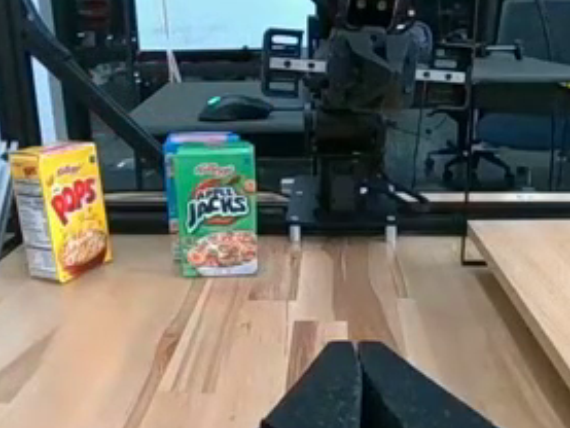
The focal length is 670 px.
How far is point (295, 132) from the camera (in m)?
1.081
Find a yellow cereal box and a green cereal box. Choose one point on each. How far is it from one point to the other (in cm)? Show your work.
Yellow cereal box: pixel (54, 169), depth ≈ 61.1 cm
Green cereal box: pixel (210, 167), depth ≈ 60.0 cm
Difference in the image plane ≈ 14.5 cm
Depth difference = 61.1 - 60.0 = 1.1 cm
Straight-line distance = sqrt(difference in the image plane^2 + depth difference^2) = sqrt(14.5^2 + 1.1^2) = 14.5 cm
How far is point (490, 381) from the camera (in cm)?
46.2
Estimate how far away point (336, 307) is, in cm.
58.2
